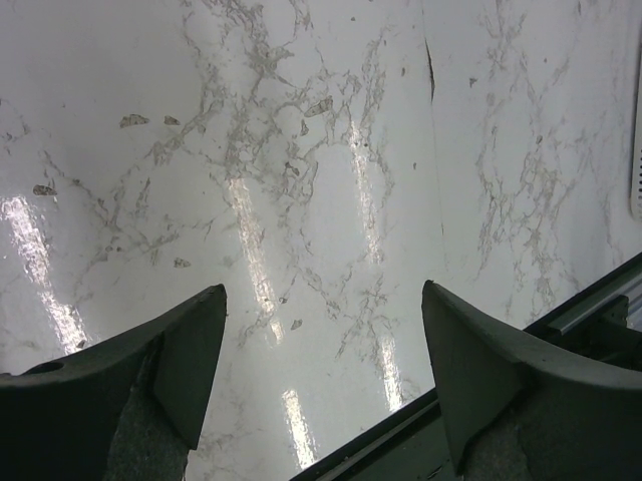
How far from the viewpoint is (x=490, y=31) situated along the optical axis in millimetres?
366

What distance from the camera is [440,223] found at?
0.378m

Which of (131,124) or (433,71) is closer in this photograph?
(131,124)

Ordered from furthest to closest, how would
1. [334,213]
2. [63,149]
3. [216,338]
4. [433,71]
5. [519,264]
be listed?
[519,264]
[433,71]
[334,213]
[63,149]
[216,338]

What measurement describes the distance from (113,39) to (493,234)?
37.7cm

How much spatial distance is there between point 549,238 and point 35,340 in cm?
51.7

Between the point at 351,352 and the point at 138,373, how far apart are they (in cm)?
28.5

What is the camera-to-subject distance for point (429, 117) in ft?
1.136

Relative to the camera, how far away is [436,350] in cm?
13.0

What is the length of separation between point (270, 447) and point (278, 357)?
80mm

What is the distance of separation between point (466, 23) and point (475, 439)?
0.365 m

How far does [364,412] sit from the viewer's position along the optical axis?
372 millimetres

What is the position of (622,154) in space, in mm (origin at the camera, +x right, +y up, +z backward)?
(411, 122, -540)

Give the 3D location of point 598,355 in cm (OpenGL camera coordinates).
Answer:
(38.2, -15.9, -54.6)

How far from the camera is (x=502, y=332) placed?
0.311 feet

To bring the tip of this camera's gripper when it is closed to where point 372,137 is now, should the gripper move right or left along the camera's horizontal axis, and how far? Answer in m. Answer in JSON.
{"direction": "right", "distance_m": 0.039}

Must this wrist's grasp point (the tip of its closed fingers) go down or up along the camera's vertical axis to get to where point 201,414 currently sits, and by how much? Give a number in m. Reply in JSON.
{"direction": "down", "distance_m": 0.034}

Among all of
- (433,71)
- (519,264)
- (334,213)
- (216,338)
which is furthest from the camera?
(519,264)

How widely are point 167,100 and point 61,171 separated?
0.235 ft

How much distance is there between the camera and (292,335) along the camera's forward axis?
0.313 m

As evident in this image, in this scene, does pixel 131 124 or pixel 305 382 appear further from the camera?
pixel 305 382

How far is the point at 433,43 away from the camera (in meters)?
0.334

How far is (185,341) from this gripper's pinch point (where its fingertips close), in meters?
0.058

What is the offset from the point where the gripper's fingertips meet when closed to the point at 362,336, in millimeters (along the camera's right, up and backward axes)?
(34, -66, -203)

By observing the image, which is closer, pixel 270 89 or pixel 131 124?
pixel 131 124

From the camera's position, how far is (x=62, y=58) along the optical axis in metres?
0.207

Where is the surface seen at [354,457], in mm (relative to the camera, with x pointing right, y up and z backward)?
(27, -209, -379)
